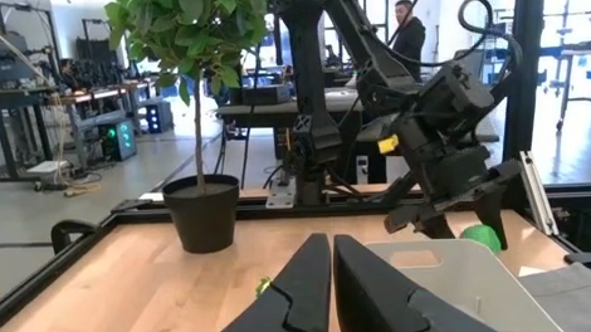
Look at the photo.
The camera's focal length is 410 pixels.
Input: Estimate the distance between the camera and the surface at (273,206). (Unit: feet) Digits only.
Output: 2.4
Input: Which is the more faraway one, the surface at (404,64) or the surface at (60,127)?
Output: surface at (60,127)
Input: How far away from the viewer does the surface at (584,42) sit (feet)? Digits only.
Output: 13.4
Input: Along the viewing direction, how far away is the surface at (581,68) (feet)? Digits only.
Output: 14.0
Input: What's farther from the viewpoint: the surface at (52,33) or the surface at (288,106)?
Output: surface at (52,33)
